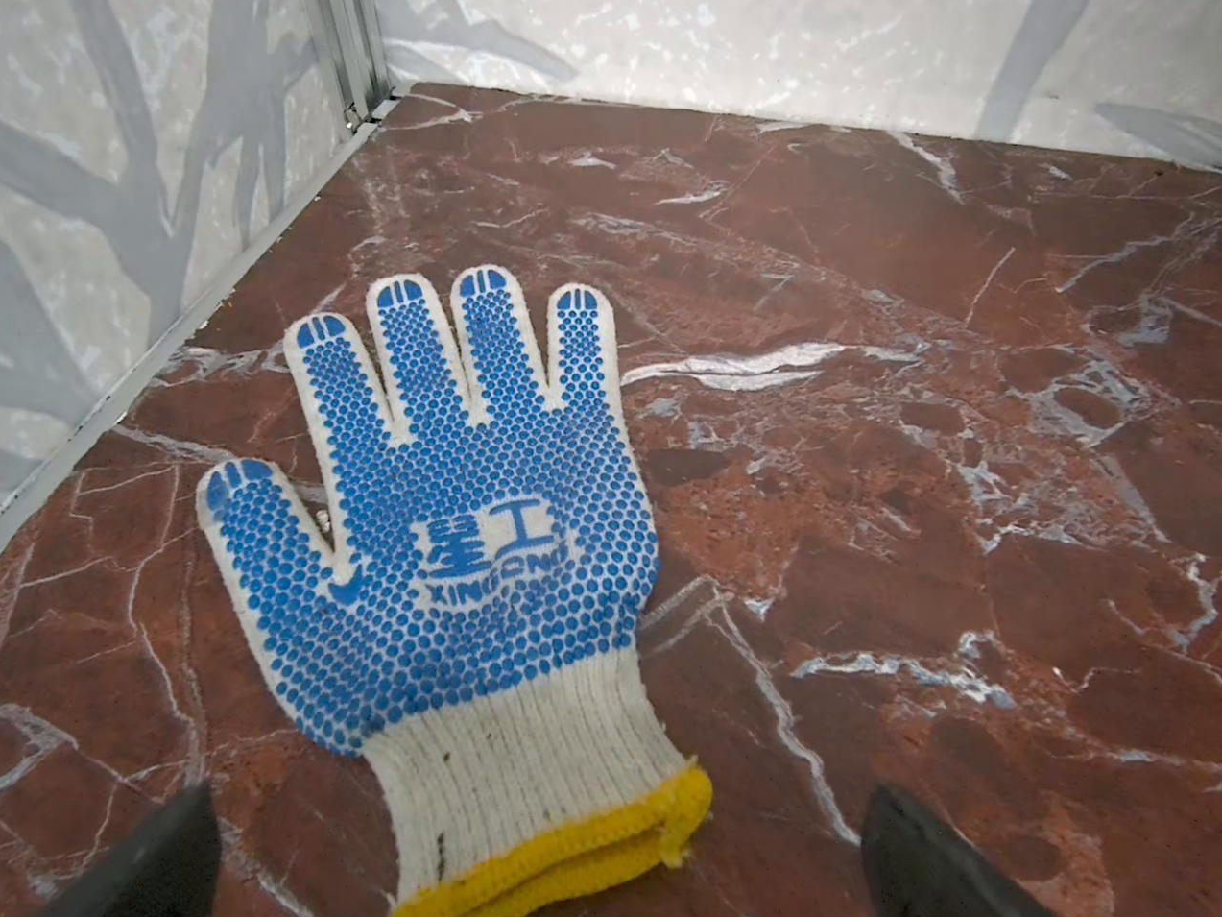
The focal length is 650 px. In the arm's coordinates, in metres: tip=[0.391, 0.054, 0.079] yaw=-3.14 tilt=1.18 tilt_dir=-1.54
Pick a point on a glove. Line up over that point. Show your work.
Glove: pixel (438, 637)
Spot straight below the gripper: (549, 906)
Gap right in the image ≈ -0.029 m
Gap up in the image ≈ 0.058 m
Image right, in the arm's axes = (cos(yaw), sin(yaw)) = (cos(-3.14), sin(-3.14)) = (-1.000, -0.002)
Image up, in the arm's axes = (-sin(yaw), cos(yaw)) = (0.002, -1.000)
Move = gap right * image right + gap up * image up = -0.029 * (-1.000, -0.002) + 0.058 * (0.002, -1.000) = (0.029, -0.058) m
Goal = tip + move = (0.391, 0.054) + (0.029, -0.058) = (0.420, -0.004) m
Distance to move = sqrt(0.029^2 + (-0.058)^2) = 0.065 m
Lined up already (within 0.02 m)? 0.065 >= 0.02, so no
